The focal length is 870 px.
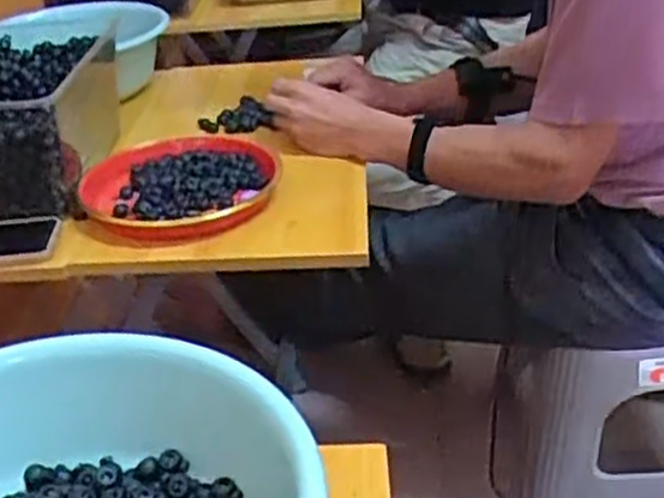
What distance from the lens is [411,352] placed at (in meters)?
1.39

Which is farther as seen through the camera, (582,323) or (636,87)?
(582,323)

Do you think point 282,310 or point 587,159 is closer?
point 587,159

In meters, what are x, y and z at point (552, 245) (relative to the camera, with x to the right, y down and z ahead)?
(0.241, -0.004, 0.975)

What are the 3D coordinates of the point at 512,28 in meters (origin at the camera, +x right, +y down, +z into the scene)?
(0.333, -0.411, 1.651)

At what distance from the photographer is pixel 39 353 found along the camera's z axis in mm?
538

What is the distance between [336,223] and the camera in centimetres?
107.1

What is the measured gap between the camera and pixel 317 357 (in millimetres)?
1397

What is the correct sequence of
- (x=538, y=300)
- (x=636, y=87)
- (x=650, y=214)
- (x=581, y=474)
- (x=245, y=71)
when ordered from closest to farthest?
1. (x=636, y=87)
2. (x=650, y=214)
3. (x=538, y=300)
4. (x=581, y=474)
5. (x=245, y=71)

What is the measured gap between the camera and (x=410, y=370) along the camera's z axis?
1.42m

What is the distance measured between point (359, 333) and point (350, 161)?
42.0 cm

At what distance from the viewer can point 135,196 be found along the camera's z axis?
93.1cm

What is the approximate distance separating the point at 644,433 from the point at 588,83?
2.076 ft

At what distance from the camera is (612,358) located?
1.04 meters

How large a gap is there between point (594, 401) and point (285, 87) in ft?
1.74

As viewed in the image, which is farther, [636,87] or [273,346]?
[273,346]

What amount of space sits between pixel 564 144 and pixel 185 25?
0.89m

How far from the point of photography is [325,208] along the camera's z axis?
1.06 metres

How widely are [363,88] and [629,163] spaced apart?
337 mm

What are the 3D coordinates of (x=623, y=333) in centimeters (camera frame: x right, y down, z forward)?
(33.0, 9.5, 101.5)

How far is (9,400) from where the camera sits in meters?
0.54

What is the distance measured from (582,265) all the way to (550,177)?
142 millimetres

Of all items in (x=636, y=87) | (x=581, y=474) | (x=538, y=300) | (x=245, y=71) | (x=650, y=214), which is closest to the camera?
(x=636, y=87)
